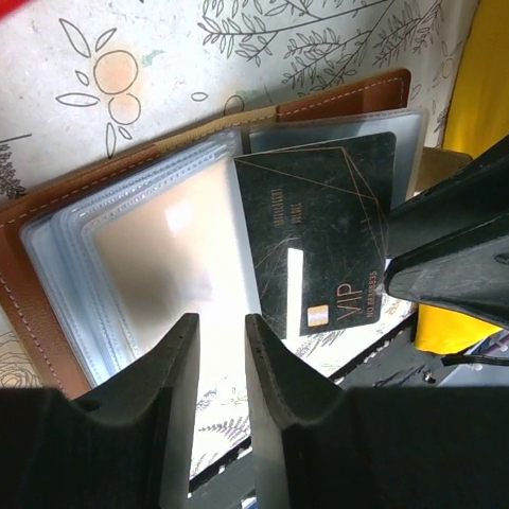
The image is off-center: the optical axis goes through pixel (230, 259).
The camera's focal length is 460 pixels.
what's the x/y/z offset of the black VIP credit card from the fingertips in mm? camera axes: x right, y down, z forward

[30, -43, 5]

Estimate the brown wallet's position minus the fingertip point, component-wise along the camera axes x right, y down, z forward, in mm.

[59, -83, 28]

